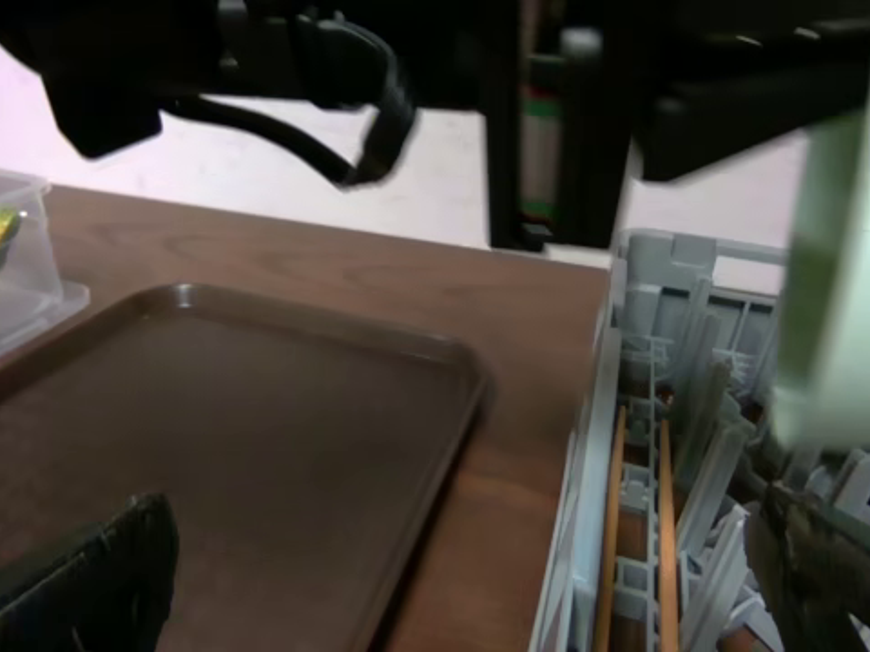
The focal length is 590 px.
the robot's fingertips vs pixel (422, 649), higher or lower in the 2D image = higher
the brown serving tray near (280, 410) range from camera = 378 mm
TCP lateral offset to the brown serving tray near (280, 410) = left: 113 mm
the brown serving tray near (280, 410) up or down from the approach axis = down
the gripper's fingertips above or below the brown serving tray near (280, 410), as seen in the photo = below
